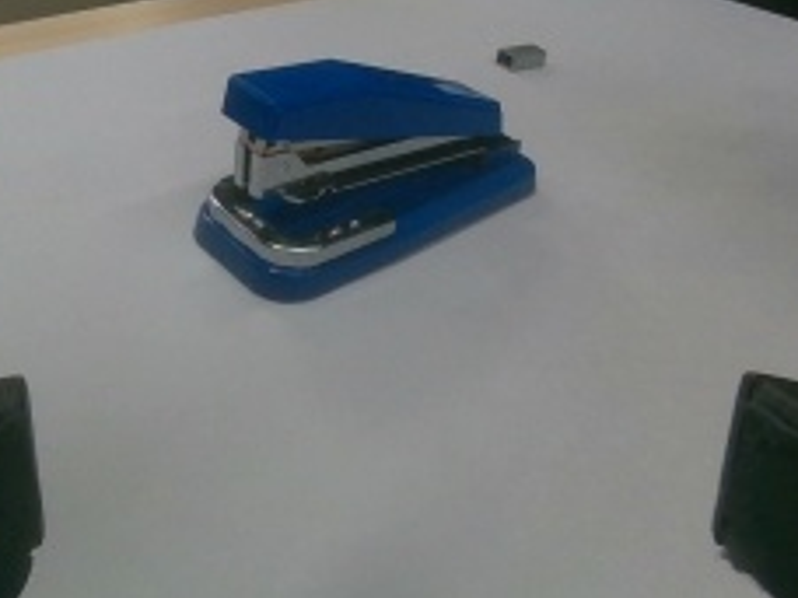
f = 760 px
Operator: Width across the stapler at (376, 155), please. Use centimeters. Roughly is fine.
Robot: Roughly 7 cm.
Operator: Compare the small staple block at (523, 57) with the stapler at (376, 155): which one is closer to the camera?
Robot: The stapler.
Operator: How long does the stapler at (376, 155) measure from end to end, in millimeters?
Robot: Roughly 107 mm.
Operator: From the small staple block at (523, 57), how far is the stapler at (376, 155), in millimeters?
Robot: Roughly 186 mm.
